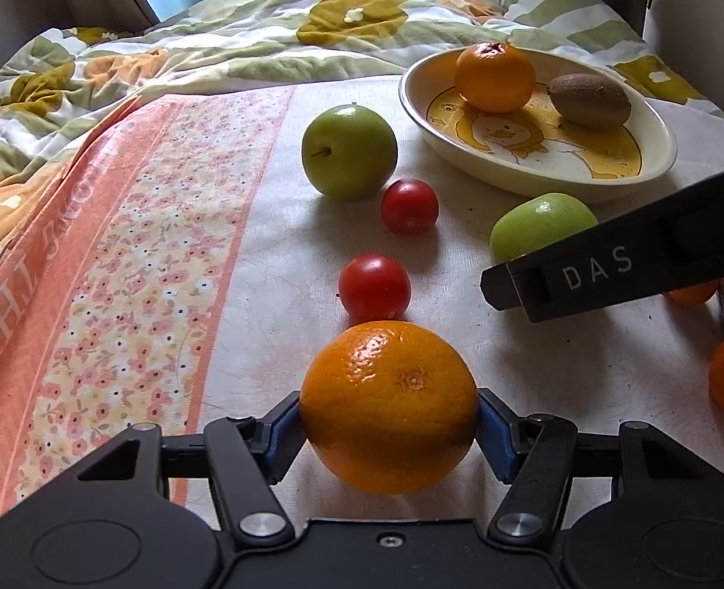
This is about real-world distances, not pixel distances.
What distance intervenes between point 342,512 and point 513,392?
8.5 centimetres

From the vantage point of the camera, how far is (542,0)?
881 millimetres

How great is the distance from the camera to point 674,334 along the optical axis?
0.179m

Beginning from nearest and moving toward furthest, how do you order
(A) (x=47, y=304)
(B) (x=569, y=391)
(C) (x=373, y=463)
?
1. (C) (x=373, y=463)
2. (B) (x=569, y=391)
3. (A) (x=47, y=304)

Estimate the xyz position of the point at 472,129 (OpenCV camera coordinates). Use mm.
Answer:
(76, -116, 283)

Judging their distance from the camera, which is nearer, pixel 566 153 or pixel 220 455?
pixel 220 455

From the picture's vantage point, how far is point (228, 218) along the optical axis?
9.90 inches

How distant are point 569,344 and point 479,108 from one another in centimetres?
19.0

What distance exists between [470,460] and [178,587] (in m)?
0.131

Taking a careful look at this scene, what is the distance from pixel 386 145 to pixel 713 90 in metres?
1.164

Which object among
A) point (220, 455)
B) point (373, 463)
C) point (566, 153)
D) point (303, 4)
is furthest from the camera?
point (303, 4)

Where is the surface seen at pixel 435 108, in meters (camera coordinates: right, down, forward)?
(0.053, -0.138, 0.299)

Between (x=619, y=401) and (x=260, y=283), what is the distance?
0.595 feet

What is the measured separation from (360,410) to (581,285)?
6.5cm

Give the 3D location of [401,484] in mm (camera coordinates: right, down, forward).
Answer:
(11, 54, 116)

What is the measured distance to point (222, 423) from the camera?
102 millimetres

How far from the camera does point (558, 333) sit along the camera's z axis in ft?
0.616

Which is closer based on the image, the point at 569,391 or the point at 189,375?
the point at 569,391

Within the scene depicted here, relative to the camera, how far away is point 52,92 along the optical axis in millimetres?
773

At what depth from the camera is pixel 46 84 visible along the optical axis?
0.782 m

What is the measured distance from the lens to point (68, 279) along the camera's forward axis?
9.24 inches

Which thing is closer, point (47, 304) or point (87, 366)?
point (87, 366)

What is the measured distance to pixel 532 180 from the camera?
211 millimetres
